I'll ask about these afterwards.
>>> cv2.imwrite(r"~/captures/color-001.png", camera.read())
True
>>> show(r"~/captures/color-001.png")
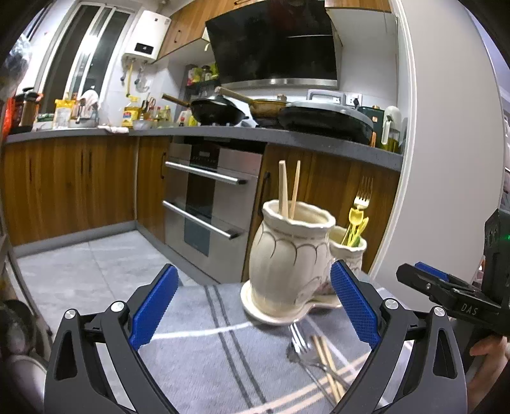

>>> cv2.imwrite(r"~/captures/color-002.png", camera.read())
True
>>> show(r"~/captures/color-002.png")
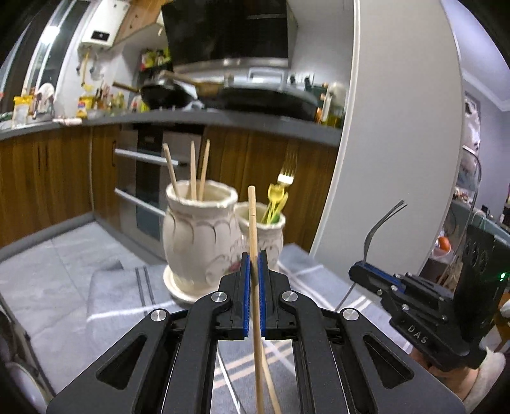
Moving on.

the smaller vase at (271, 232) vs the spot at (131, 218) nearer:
The smaller vase at (271, 232)
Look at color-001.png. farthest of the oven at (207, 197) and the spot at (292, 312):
The oven at (207, 197)
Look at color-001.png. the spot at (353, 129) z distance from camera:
47.5 cm
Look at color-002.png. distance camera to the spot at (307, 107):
52.3 cm
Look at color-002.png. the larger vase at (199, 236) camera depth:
19.6 cm
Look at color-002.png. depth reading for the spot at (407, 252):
33.9 cm
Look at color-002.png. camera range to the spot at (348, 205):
38.5 cm
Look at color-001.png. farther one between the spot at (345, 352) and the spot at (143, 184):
The spot at (143, 184)
